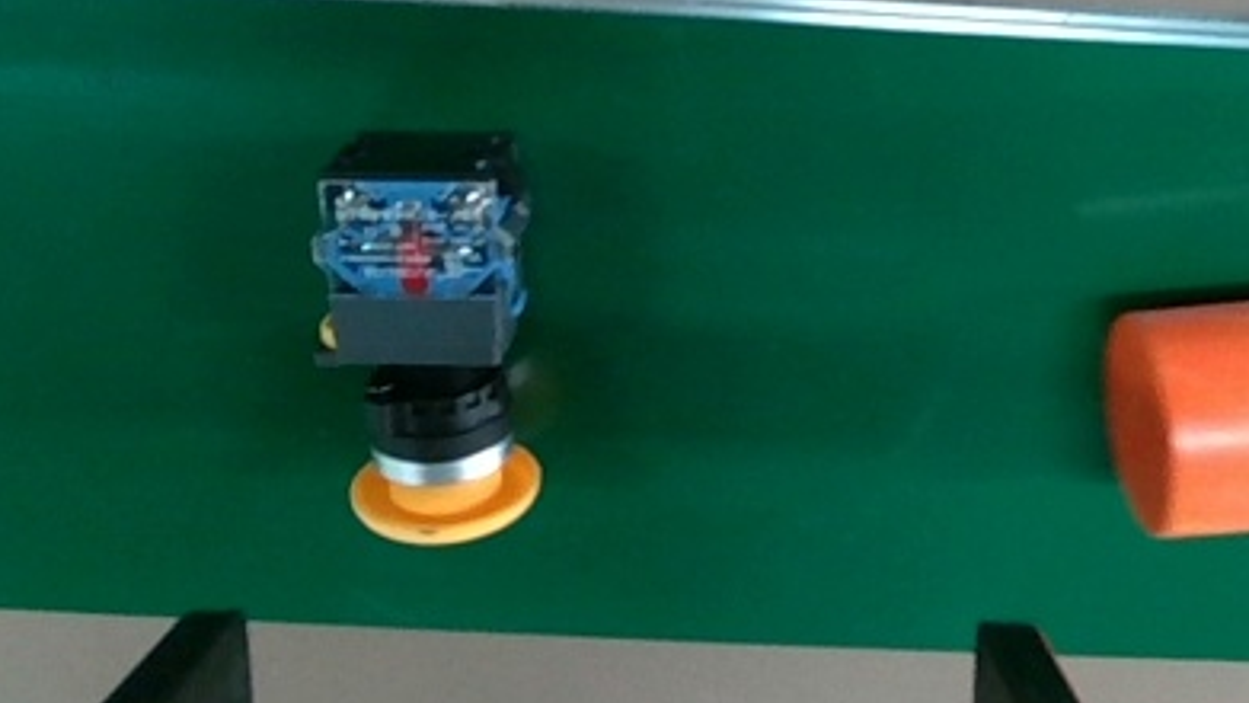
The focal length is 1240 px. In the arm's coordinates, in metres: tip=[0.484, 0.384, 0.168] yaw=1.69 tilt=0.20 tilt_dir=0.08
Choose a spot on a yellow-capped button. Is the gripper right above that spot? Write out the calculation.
Yellow-capped button: at (426, 317)
Spot straight below the gripper: (651, 333)
Error right in the image ~ -0.039 m
Error up in the image ~ 0.019 m
Image right, in the arm's axes = (cos(yaw), sin(yaw)) = (cos(1.69), sin(1.69)) = (-0.119, 0.993)
Image up, in the arm's axes = (-sin(yaw), cos(yaw)) = (-0.993, -0.119)
Move = error right * image right + error up * image up = -0.039 * (-0.119, 0.993) + 0.019 * (-0.993, -0.119) = (-0.014, -0.041) m
Goal = tip + move = (0.484, 0.384) + (-0.014, -0.041) = (0.470, 0.343) m
Distance to move = sqrt((-0.014)**2 + (-0.041)**2) = 0.043 m
Lined up (within 0.02 m)? 0.043 >= 0.02, so no
